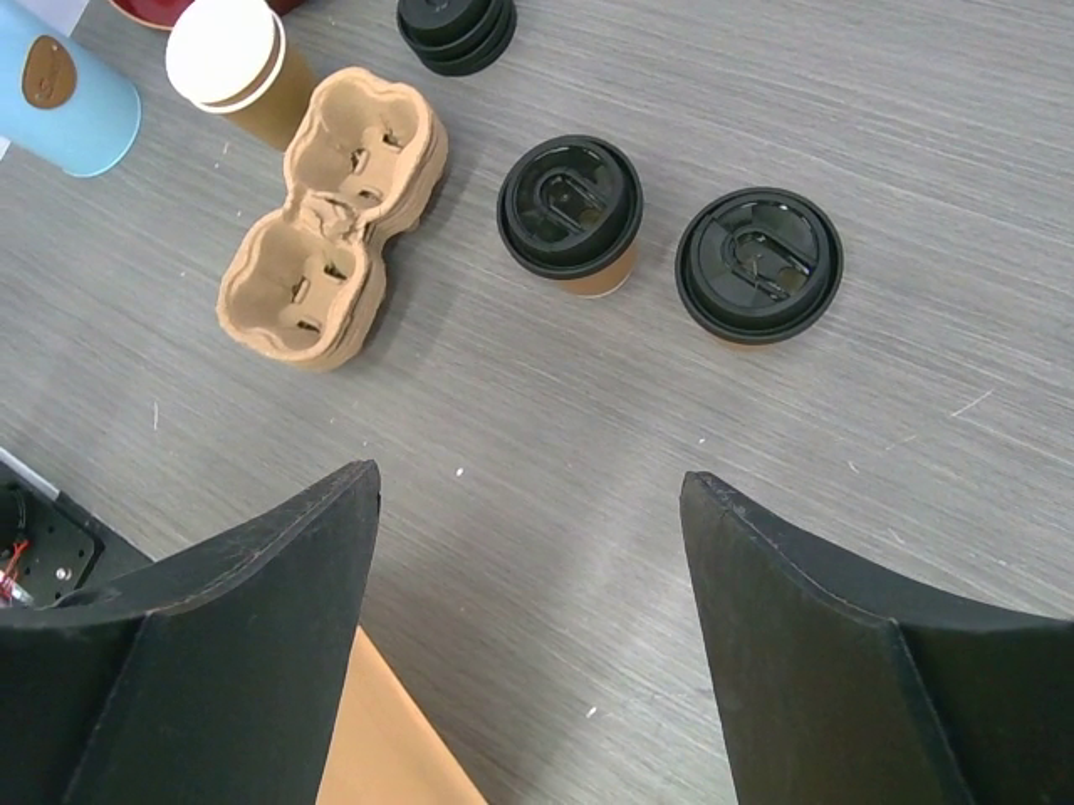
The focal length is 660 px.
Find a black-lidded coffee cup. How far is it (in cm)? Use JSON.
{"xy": [568, 210], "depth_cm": 38.6}
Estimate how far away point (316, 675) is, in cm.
10.8
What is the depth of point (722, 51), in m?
0.482
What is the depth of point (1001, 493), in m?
0.397
